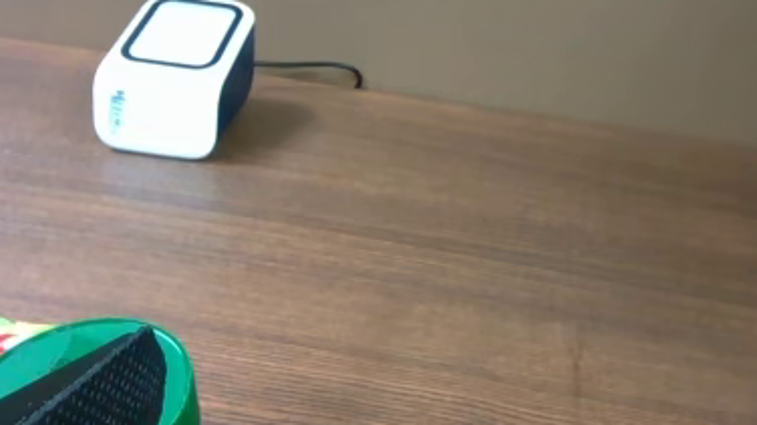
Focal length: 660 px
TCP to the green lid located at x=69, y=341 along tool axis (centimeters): 8.9
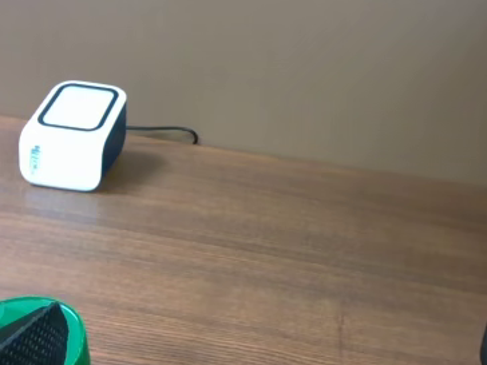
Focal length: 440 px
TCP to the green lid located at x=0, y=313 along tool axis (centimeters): 8.8
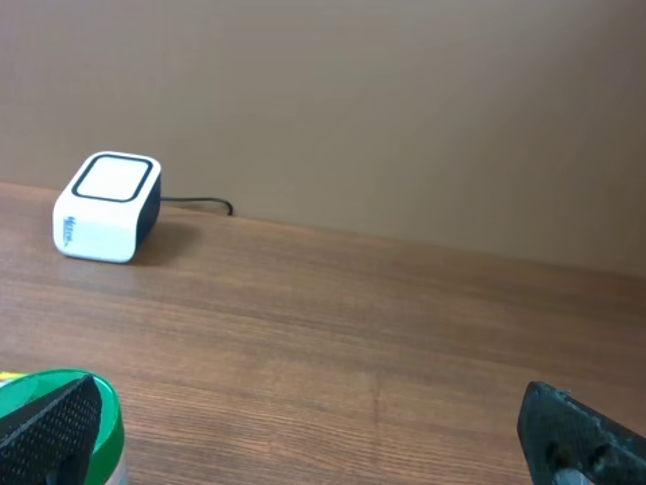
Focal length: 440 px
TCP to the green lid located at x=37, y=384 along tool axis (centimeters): 8.9
